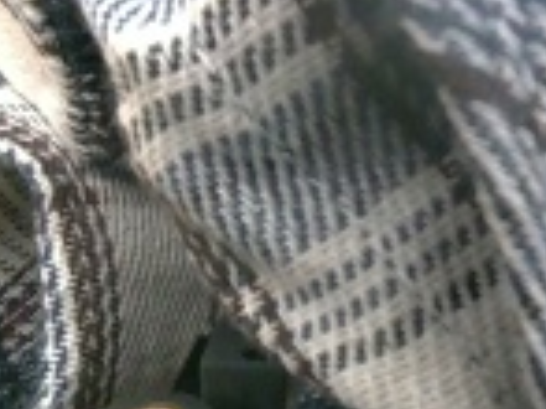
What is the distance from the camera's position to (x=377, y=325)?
0.067 m

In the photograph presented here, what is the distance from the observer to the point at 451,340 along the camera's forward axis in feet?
0.212

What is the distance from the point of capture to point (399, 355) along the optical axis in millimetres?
67

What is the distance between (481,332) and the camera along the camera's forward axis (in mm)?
64

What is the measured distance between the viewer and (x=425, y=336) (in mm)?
66

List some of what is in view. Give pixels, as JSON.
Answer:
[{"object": "plaid cloth", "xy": [377, 198]}]

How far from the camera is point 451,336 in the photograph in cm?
6.5
